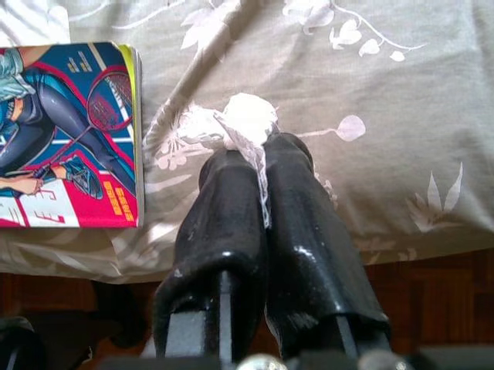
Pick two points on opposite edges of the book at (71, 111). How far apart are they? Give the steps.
Real size ≈ 15.2 cm
Edges: (71, 44), (71, 227)
Apparent size = 227 − 44 = 183 px
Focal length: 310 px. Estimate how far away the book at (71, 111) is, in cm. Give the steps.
Depth = focal length × real size ÷ apparent size = 310 × 15.2 ÷ 183 = 25.7 cm
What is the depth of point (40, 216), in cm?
26.8
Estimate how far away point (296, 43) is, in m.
0.25
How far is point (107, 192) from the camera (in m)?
0.26
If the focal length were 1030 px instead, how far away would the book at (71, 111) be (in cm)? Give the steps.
Depth = focal length × real size ÷ apparent size = 1030 × 15.2 ÷ 183 = 85.6 cm
